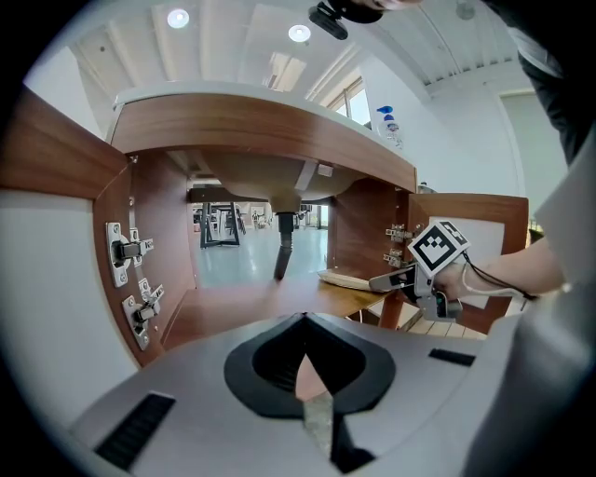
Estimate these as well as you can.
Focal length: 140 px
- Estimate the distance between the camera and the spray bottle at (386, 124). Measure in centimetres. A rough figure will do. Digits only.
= 28
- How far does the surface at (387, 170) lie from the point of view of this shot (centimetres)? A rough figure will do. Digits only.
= 23
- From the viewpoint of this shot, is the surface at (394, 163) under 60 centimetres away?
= Yes
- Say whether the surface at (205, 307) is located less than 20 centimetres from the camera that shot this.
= No
